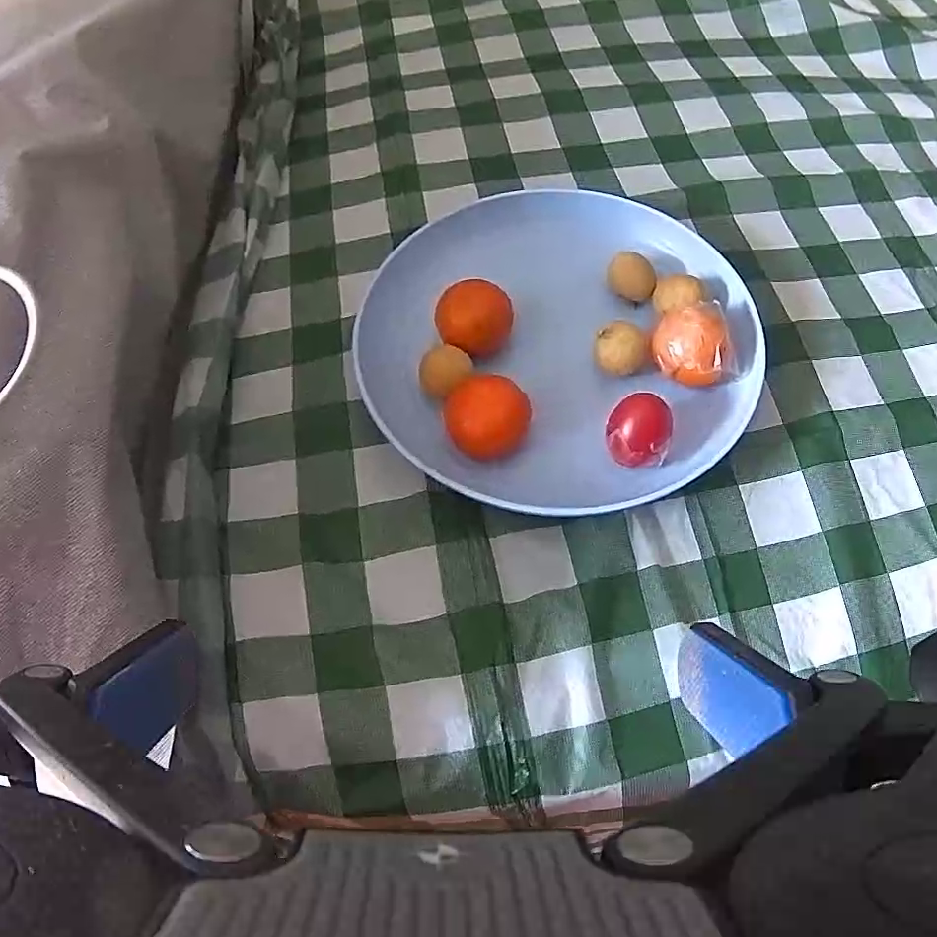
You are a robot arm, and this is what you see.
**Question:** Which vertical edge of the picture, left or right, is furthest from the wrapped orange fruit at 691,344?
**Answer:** left

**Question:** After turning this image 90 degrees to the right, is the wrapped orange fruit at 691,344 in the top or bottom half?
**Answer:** bottom

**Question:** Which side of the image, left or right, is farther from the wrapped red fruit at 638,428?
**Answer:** left

